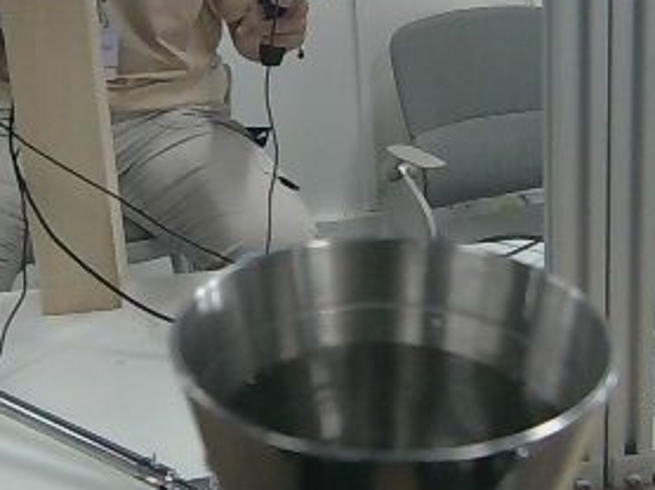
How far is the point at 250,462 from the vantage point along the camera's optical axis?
21.8 centimetres

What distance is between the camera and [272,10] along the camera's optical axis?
1.354m

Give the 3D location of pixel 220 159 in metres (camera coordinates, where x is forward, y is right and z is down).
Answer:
(1.544, -0.152, -0.122)

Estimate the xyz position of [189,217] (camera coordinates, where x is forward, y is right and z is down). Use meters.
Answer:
(1.502, -0.189, -0.038)

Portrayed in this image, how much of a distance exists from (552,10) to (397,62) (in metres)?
1.813

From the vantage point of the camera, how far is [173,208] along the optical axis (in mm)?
1524

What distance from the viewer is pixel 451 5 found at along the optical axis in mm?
2561

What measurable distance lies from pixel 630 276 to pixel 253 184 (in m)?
0.900

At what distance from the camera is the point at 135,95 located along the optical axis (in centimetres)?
167.7

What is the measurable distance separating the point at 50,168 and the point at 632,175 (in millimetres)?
772

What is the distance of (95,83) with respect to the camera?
121.8 cm

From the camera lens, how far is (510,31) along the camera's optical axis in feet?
8.113

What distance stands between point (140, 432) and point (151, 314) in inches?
7.05

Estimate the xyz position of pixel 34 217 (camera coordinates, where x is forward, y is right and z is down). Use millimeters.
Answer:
(1244, -334, -31)

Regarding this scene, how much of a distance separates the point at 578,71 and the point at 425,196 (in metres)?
1.767

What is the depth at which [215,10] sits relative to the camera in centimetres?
171.6

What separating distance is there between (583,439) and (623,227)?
17.14 inches

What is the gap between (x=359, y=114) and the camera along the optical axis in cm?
260.8
